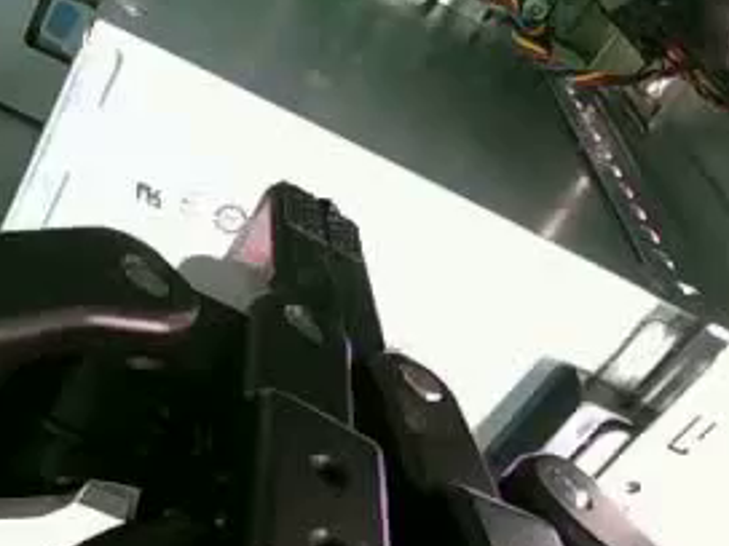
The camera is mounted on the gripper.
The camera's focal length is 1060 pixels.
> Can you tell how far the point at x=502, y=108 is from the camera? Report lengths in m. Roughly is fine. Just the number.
0.28
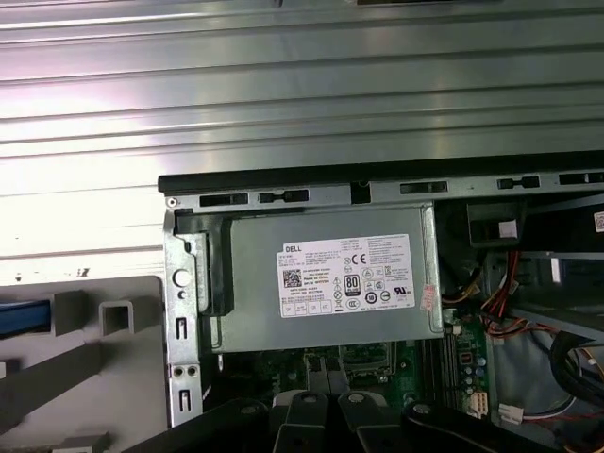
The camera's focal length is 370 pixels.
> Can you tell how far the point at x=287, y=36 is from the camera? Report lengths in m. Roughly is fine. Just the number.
0.39
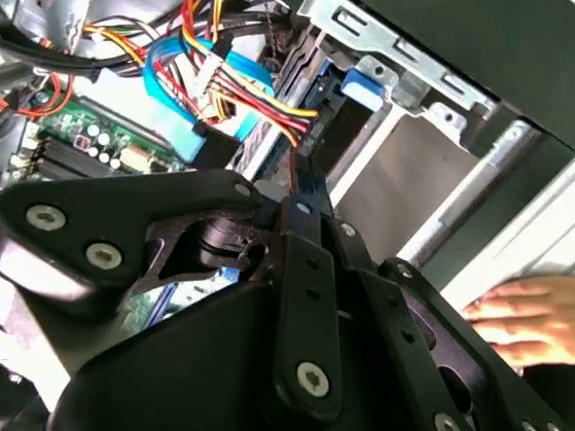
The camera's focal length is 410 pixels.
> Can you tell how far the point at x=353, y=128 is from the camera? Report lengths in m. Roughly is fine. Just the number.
0.17
